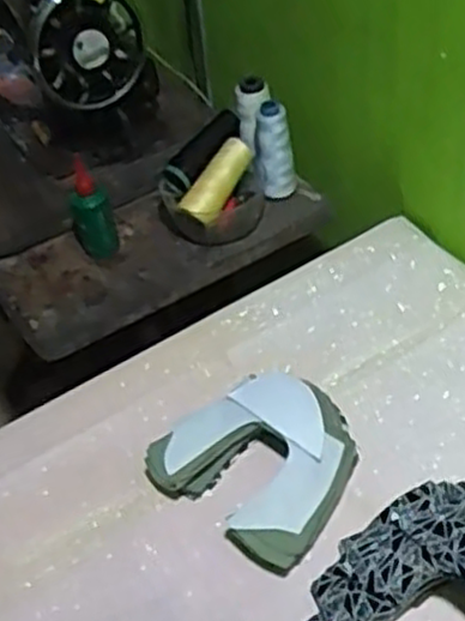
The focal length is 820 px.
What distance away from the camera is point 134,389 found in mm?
798

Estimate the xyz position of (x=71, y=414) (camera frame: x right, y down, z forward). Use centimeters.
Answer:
(-15.2, 9.9, 78.4)

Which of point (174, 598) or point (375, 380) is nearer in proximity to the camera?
point (174, 598)

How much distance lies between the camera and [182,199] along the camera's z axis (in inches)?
36.85

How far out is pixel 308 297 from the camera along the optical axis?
870mm

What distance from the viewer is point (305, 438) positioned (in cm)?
68.4

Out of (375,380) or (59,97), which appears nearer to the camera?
(375,380)

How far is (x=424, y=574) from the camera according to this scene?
1.876 feet

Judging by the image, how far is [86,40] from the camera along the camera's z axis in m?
0.954

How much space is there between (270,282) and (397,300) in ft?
0.455

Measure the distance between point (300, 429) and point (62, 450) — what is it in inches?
8.84

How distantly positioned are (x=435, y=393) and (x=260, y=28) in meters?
0.604

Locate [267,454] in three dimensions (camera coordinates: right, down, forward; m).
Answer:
(0.032, 0.132, 0.739)

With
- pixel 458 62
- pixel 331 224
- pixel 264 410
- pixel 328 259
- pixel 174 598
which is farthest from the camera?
pixel 331 224

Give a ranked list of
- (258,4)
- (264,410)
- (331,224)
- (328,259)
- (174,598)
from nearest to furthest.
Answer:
(174,598) < (264,410) < (328,259) < (331,224) < (258,4)

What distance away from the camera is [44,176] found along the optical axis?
3.480 ft

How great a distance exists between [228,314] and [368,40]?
1.122 ft

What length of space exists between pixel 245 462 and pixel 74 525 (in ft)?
0.517

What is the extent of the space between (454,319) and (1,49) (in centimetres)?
82.2

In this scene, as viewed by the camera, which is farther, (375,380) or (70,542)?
(375,380)

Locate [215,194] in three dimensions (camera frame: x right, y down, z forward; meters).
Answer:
(-0.019, -0.132, 0.974)

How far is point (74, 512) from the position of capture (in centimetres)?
70.9

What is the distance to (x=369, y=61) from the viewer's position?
939 millimetres
